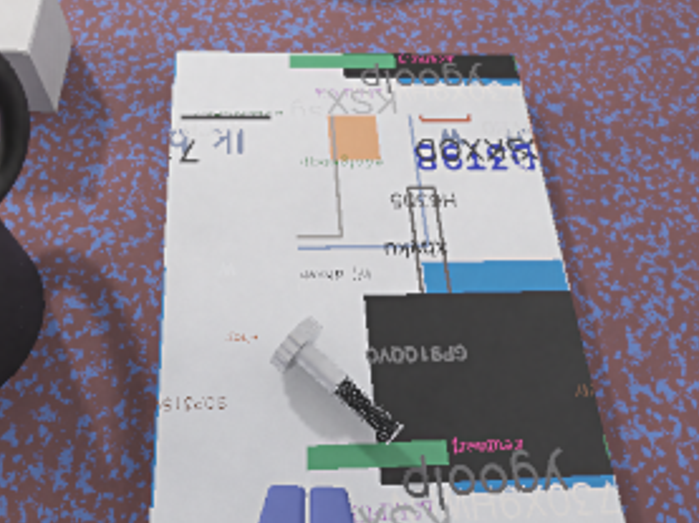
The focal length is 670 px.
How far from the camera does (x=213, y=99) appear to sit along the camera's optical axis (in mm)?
254

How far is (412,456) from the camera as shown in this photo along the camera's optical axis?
21.4cm

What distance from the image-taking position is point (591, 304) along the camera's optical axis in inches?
10.39

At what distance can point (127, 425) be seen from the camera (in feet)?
0.74

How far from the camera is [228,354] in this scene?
8.58 inches

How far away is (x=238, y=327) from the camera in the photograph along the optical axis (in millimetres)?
222

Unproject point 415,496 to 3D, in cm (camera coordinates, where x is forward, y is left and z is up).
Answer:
(21.0, -1.9, -7.0)

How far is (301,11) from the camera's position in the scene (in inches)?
11.91

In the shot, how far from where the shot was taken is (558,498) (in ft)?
0.71

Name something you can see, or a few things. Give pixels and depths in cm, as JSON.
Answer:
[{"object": "book", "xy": [417, 319], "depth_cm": 23.1}, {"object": "bolt", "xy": [329, 375], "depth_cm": 20.6}, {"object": "cube", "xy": [11, 29], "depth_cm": 23.3}]
